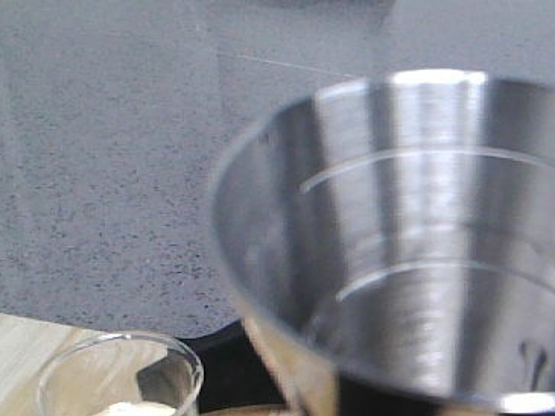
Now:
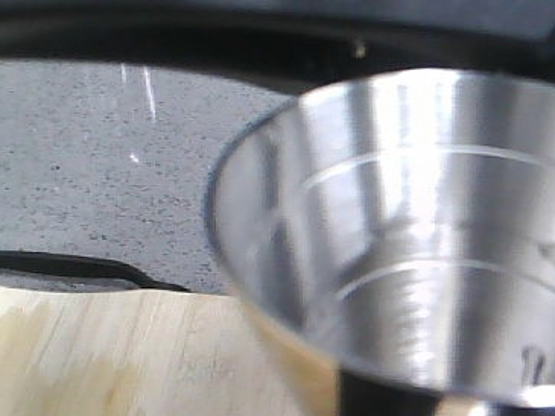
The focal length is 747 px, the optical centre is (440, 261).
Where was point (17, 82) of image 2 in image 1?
hidden
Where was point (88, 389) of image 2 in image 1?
out of view
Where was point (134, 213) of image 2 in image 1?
hidden
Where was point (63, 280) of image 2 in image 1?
hidden
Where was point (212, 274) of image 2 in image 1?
hidden
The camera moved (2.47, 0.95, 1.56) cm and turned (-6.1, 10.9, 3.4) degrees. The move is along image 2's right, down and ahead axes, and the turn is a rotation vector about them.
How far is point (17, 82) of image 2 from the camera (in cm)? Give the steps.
In image 1: hidden, so can't triangulate
Depth ≈ 45.6 cm
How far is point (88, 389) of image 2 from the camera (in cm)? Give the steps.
In image 1: out of view, so can't triangulate
Depth ≈ 27.6 cm
